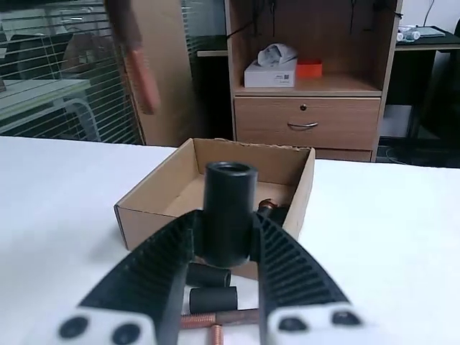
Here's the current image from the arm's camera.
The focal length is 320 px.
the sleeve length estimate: 4.0 centimeters
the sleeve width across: 1.9 centimeters
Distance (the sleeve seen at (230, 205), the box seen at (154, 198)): 23.7 centimeters
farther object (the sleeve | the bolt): The bolt
